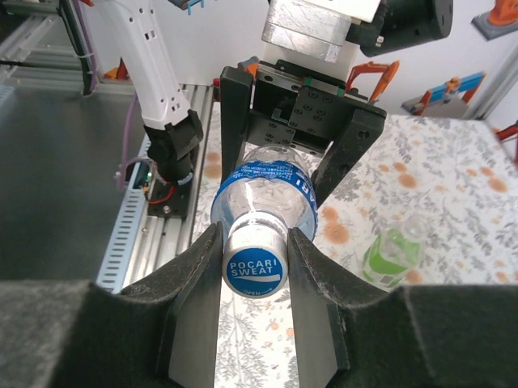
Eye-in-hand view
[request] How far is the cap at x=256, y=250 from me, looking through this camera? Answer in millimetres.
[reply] Around 110 millimetres.
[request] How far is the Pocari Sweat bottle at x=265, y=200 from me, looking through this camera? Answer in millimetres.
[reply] Around 166 millimetres.
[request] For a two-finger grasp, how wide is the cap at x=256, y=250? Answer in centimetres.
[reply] roughly 2.0 centimetres
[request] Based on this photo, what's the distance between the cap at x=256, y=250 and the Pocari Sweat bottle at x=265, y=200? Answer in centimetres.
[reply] They're about 5.8 centimetres apart.
